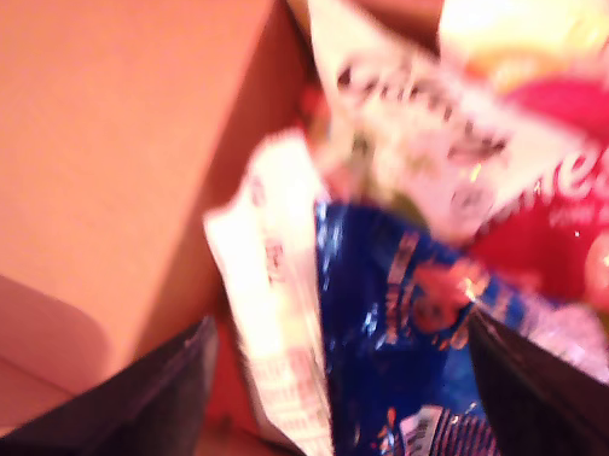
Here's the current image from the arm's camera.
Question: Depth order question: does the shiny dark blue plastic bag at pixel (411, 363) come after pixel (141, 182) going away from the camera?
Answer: Nope.

